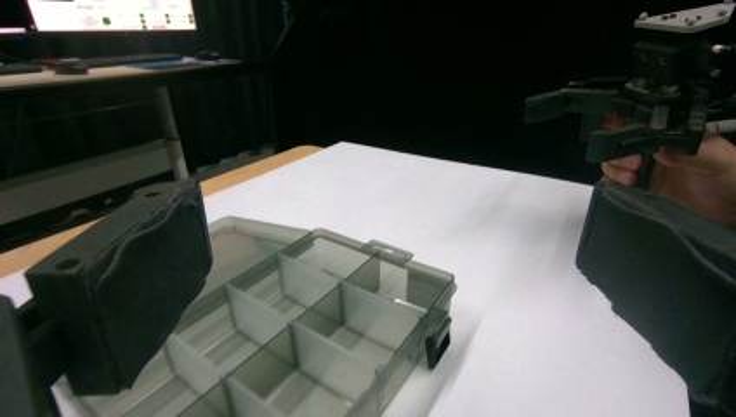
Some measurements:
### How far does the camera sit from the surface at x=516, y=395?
227 millimeters, roughly.

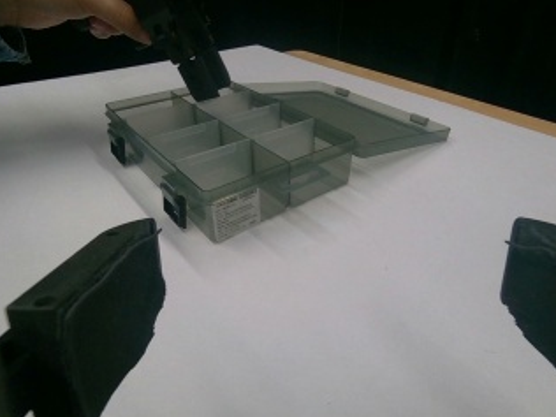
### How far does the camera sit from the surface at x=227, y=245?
254 millimeters, roughly.

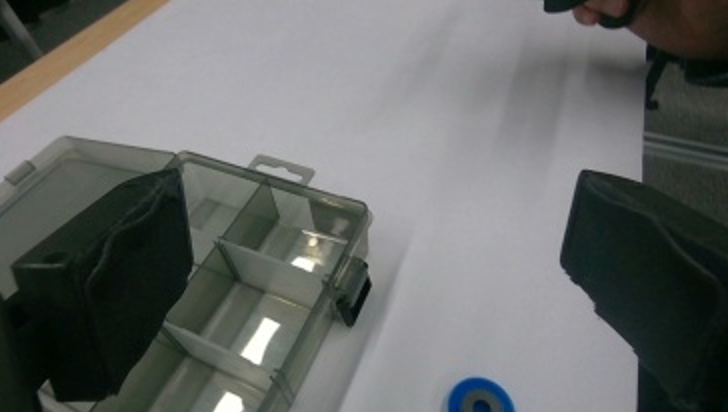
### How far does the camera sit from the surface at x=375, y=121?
345 millimeters, roughly.

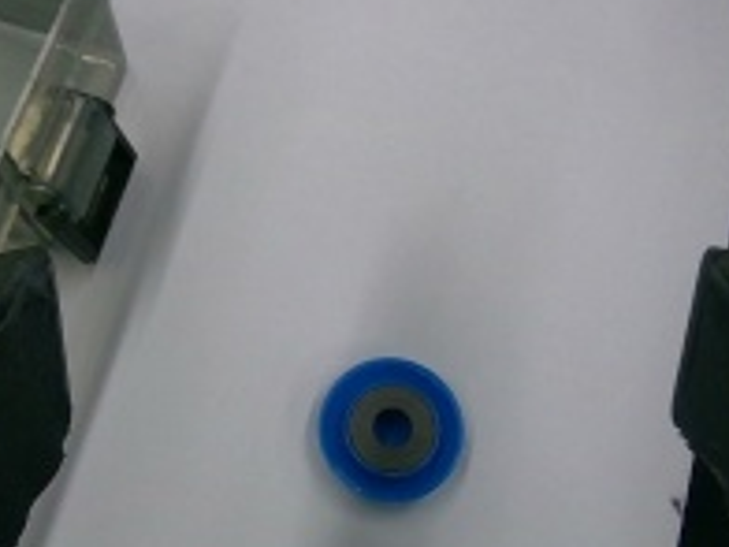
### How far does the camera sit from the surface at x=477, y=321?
179 millimeters, roughly.

